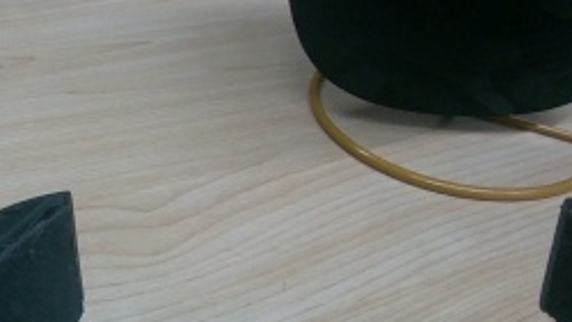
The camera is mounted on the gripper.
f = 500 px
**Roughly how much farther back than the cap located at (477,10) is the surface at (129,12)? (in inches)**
Close to 5.6 inches.

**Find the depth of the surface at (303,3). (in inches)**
About 9.5 inches.

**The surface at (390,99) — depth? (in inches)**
About 10.1 inches.

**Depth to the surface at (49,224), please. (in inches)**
Looks like 3.1 inches.

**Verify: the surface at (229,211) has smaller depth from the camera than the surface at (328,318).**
no

